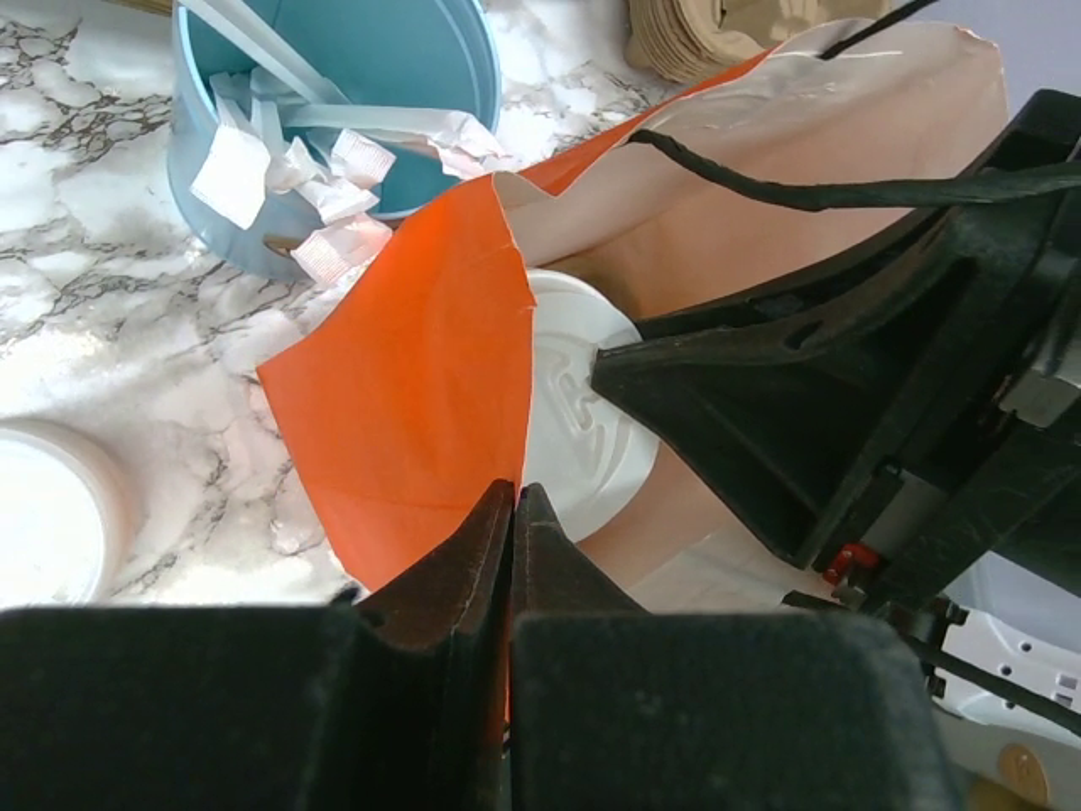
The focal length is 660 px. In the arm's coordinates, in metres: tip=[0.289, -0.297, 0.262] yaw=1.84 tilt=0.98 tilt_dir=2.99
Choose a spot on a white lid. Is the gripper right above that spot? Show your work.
White lid: at (592, 455)
Where the gripper would land: (297, 443)
Offset right in the picture ≈ 0.047 m
Offset up in the picture ≈ 0.006 m
Picture right, in the arm's axes = (cos(yaw), sin(yaw)) = (cos(1.84), sin(1.84)) = (-0.266, 0.964)
Picture up, in the arm's axes = (-sin(yaw), cos(yaw)) = (-0.964, -0.266)
Move = offset right * picture right + offset up * picture up = 0.047 * (-0.266, 0.964) + 0.006 * (-0.964, -0.266) = (-0.018, 0.044) m
Target = tip + move = (0.289, -0.297) + (-0.018, 0.044) = (0.271, -0.253) m
Distance to move = sqrt((-0.018)^2 + 0.044^2) = 0.048 m
Lined up (within 0.02 m)? 0.048 >= 0.02, so no
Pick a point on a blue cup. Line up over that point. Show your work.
Blue cup: at (392, 51)
Where the gripper would land: (297, 443)
Offset right in the picture ≈ 0.018 m
Offset up in the picture ≈ 0.169 m
Picture right, in the arm's axes = (cos(yaw), sin(yaw)) = (cos(1.84), sin(1.84)) = (-0.266, 0.964)
Picture up, in the arm's axes = (-sin(yaw), cos(yaw)) = (-0.964, -0.266)
Move = offset right * picture right + offset up * picture up = 0.018 * (-0.266, 0.964) + 0.169 * (-0.964, -0.266) = (-0.168, -0.028) m
Target = tip + move = (0.289, -0.297) + (-0.168, -0.028) = (0.121, -0.325) m
Distance to move = sqrt((-0.168)^2 + (-0.028)^2) = 0.170 m
Lined up before the move (within 0.02 m)? 0.170 >= 0.02, so no
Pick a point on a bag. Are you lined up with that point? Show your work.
Bag: at (828, 125)
Where the gripper would land: (297, 443)
Offset right in the picture ≈ 0.121 m
Offset up in the picture ≈ 0.113 m
Picture right, in the arm's axes = (cos(yaw), sin(yaw)) = (cos(1.84), sin(1.84)) = (-0.266, 0.964)
Picture up, in the arm's axes = (-sin(yaw), cos(yaw)) = (-0.964, -0.266)
Move = offset right * picture right + offset up * picture up = 0.121 * (-0.266, 0.964) + 0.113 * (-0.964, -0.266) = (-0.141, 0.087) m
Target = tip + move = (0.289, -0.297) + (-0.141, 0.087) = (0.148, -0.210) m
Distance to move = sqrt((-0.141)^2 + 0.087^2) = 0.166 m
Lined up (within 0.02 m)? 0.166 >= 0.02, so no
